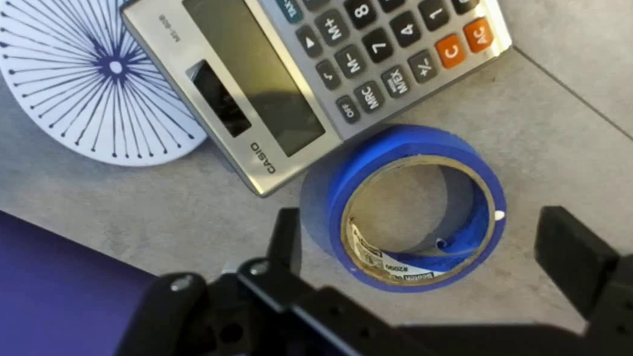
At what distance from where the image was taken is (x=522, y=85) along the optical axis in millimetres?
217

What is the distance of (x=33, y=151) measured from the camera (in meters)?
0.232

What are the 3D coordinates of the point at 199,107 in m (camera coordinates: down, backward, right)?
(-0.031, -0.198, -0.052)

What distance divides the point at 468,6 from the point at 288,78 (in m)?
0.084

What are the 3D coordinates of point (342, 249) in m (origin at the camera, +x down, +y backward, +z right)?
(0.037, -0.231, 0.014)

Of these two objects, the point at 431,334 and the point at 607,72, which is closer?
the point at 431,334

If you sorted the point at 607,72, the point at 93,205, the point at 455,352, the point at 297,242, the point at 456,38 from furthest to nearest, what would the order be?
the point at 93,205 → the point at 607,72 → the point at 456,38 → the point at 297,242 → the point at 455,352

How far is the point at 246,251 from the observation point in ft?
0.862

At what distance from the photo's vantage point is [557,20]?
0.202 metres

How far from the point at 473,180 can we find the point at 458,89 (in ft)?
0.162

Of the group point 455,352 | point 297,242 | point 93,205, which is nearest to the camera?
point 455,352

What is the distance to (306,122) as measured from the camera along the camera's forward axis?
20.6cm

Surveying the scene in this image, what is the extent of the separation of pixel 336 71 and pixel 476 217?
11.6 centimetres

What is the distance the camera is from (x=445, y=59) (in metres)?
0.195

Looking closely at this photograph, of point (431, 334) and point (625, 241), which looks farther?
point (625, 241)

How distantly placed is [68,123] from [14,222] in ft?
0.269

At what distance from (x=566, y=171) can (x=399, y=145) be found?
107 mm

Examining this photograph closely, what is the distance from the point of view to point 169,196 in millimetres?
245

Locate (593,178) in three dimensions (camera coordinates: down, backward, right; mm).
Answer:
(0, -242, 156)

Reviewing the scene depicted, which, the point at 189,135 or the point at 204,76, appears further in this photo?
the point at 189,135

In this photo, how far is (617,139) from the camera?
23.1 cm

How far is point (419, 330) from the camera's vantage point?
0.092 metres

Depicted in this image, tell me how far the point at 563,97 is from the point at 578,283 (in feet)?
0.409
